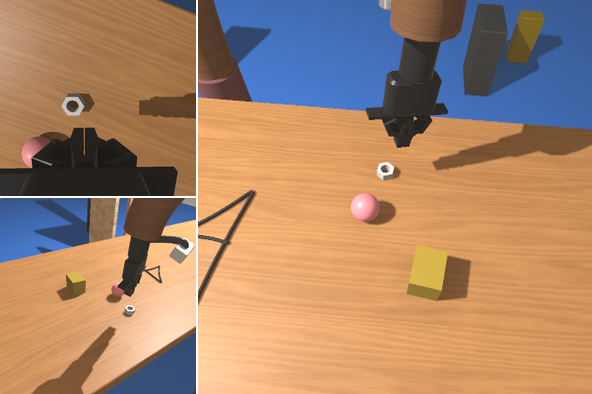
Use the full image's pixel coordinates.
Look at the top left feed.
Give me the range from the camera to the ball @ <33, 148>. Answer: 22.7 centimetres
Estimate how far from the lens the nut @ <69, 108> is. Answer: 23.5 centimetres
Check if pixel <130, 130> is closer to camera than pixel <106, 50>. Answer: No
